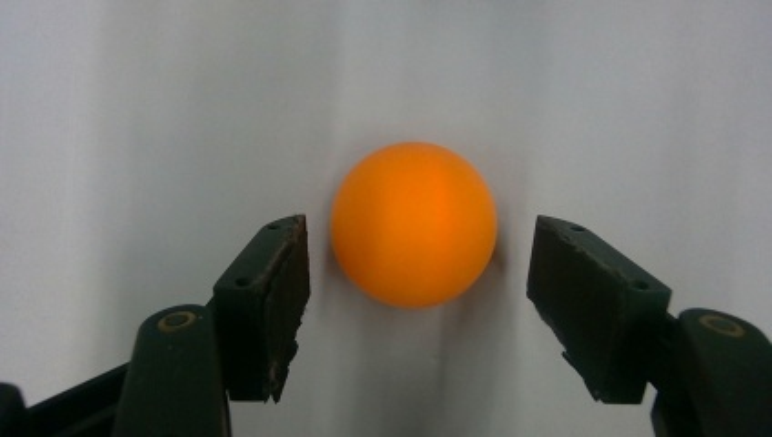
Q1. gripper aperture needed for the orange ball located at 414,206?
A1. 39 millimeters

